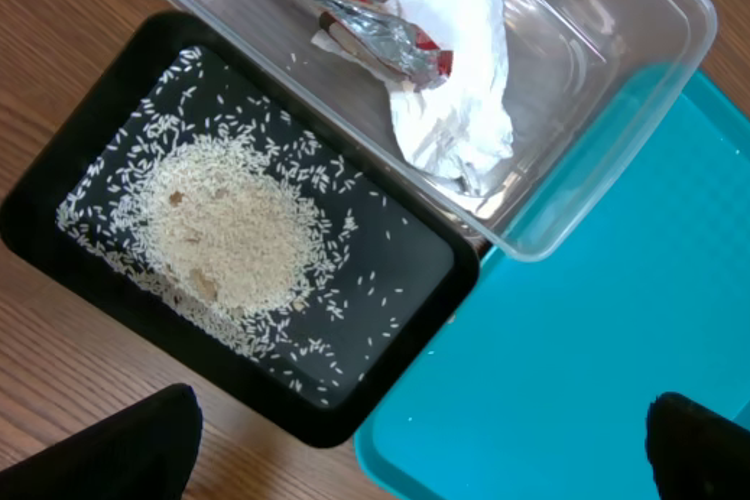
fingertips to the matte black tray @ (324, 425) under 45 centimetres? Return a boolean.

True

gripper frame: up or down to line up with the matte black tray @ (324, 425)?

Down

